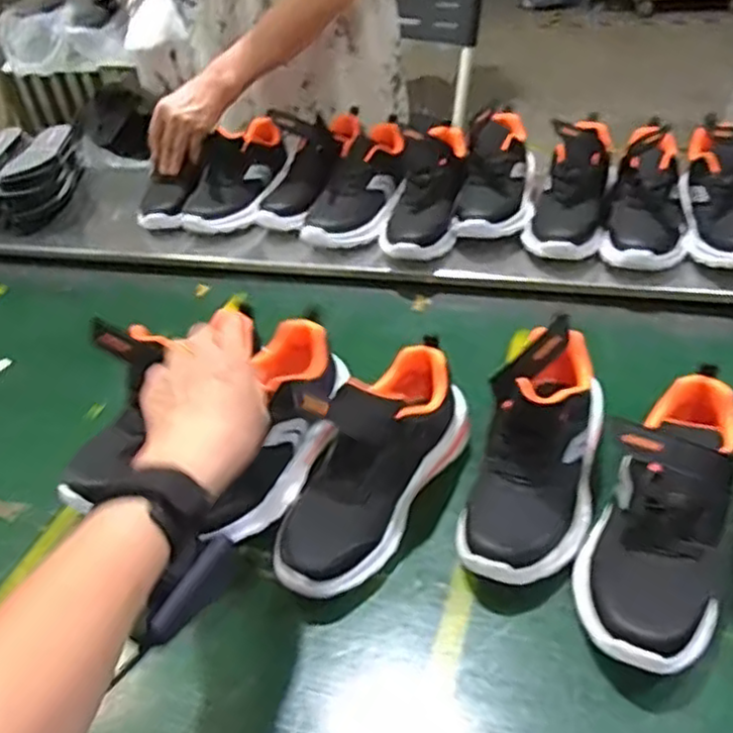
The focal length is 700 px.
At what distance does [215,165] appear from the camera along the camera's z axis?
90.5 centimetres

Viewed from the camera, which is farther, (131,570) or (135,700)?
(135,700)

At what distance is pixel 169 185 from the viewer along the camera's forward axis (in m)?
0.951

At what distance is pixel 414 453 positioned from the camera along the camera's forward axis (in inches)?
21.73

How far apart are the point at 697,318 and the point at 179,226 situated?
2.086 feet

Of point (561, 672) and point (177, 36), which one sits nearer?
point (561, 672)

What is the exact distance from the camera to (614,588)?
46.5cm

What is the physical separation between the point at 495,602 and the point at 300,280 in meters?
0.477

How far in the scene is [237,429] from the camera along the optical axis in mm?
419

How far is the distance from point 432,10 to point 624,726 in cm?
147.1

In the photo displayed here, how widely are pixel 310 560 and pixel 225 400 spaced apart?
149 millimetres

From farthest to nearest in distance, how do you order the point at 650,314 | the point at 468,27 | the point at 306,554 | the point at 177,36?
the point at 468,27
the point at 177,36
the point at 650,314
the point at 306,554

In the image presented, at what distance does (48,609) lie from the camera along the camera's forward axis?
29.3 centimetres

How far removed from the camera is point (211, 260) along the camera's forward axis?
34.50 inches

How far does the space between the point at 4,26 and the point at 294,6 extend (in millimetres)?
1973

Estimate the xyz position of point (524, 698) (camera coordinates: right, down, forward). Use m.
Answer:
(0.103, 0.217, 0.455)

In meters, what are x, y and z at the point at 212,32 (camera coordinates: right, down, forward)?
(-0.226, -0.489, 1.021)

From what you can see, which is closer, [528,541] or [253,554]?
[528,541]

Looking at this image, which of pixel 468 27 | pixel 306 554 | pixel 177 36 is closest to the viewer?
pixel 306 554

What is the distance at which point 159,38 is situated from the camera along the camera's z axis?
918 mm

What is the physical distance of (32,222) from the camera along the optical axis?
101.1 centimetres

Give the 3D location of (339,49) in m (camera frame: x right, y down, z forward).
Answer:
(-0.039, -0.462, 1.015)

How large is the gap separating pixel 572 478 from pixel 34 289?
727 mm
